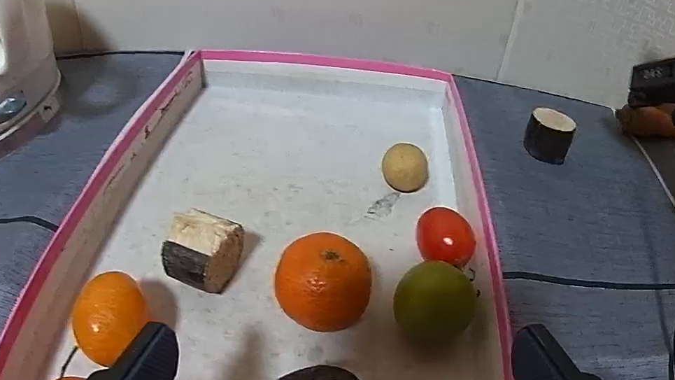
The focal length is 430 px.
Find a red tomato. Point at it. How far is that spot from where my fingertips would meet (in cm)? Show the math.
Where the fingertips would meet: pixel (343, 314), depth ≈ 13.1 cm
Red tomato: pixel (446, 237), depth ≈ 18.8 cm
Ahead = object depth - fingertip depth = 18.8 - 13.1 = 5.7 cm
Right of the fingertips ≈ 4.6 cm
Down from the fingertips ≈ -1.9 cm
Distance = √(ahead² + right² + down²) = √(5.7² + 4.6² + (-1.9)²) = 7.6 cm
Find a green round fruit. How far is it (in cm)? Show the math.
Position in the image: (435, 297)
Edge pixels: (404, 332), (463, 273)
Size in the image = √((463 - 404)² + (332 - 273)²) = 83 px
True size ≈ 3.2 cm
Distance = focal length · true size / size in the image = 430 · 3.2 / 83 = 16.6 cm
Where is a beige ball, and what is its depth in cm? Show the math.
Position in the image: (403, 164)
Edge pixels: (405, 143), (405, 192)
Size in the image = 192 - 143 = 49 px
True size ≈ 2.6 cm
Distance = focal length · true size / size in the image = 430 · 2.6 / 49 = 22.8 cm
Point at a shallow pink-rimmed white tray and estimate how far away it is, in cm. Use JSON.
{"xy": [275, 142], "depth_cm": 26.2}
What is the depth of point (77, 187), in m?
0.216
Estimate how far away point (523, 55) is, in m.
0.330
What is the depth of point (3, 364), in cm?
11.7
